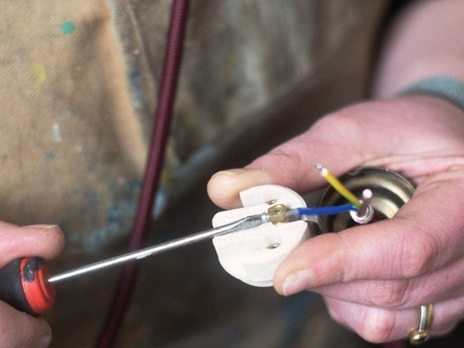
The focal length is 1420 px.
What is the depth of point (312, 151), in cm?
49.5
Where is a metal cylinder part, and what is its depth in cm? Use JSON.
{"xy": [379, 195], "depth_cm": 50.6}
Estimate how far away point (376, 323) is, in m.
0.498
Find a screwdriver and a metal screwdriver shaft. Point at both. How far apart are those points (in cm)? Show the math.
Screwdriver: pixel (41, 281), depth ≈ 46.0 cm
Metal screwdriver shaft: pixel (162, 248), depth ≈ 46.4 cm
Difference in the image plane ≈ 4.1 cm
Depth difference = 46.4 - 46.0 = 0.4 cm
Total distance = √(difference in the image plane² + depth difference²) = √(4.1² + 0.4²) = 4.1 cm
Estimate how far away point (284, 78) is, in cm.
55.1
